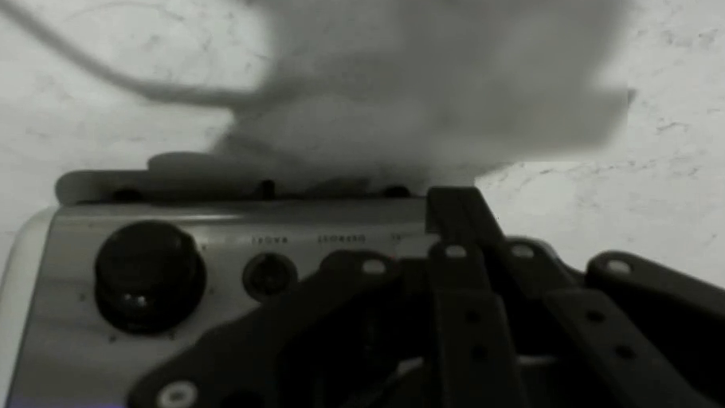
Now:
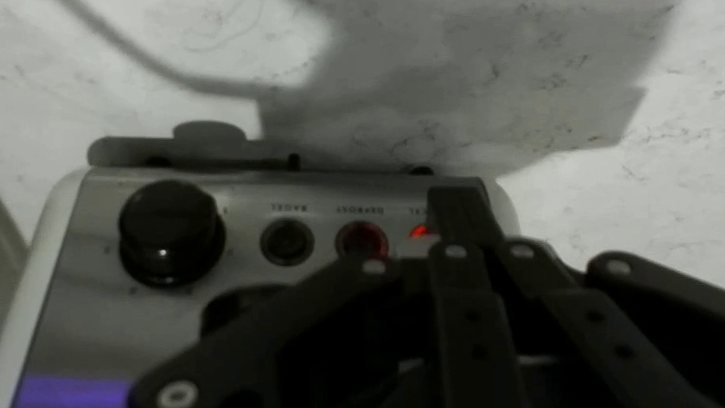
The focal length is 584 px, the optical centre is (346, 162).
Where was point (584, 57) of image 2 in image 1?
[531, 101]
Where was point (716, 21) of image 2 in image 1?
[655, 66]
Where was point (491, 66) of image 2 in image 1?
[443, 111]
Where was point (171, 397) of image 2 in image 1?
on the gripper
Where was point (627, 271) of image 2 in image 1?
on the gripper
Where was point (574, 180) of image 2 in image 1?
[528, 209]
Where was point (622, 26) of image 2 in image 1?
[566, 72]
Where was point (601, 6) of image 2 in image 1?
[545, 55]
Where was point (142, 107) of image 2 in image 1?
[96, 157]
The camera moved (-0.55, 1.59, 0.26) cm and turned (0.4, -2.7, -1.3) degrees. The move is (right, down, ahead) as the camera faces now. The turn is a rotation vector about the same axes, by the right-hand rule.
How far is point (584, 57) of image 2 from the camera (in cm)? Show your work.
Match in image 1: (531, 101)
Lens distortion: small
Without the rotation = (531, 101) rotated by (-0.4, 2.7, 1.3) degrees = (563, 109)
Shift in y = 109 - 57 = 52 px
Pixels from centre = 109 - 162 = -53 px
Depth = (focal length · move down - pixels from centre · move ahead) / shift = (584 · 1.59 - (-53) · 0.26) / 52 = (928.56 - (-13.78)) / 52 = 942.34 / 52 = 18.1 cm
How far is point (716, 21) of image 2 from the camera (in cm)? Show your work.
Match in image 1: (655, 66)
Lens distortion: small
Without the rotation = (655, 66) rotated by (-0.4, 2.7, 1.3) degrees = (693, 75)
Shift in y = 75 - 21 = 54 px
Pixels from centre = 75 - 162 = -87 px
Depth = (focal length · move down - pixels from centre · move ahead) / shift = (584 · 1.59 - (-87) · 0.26) / 54 = (928.56 - (-22.62)) / 54 = 951.18 / 54 = 17.6 cm
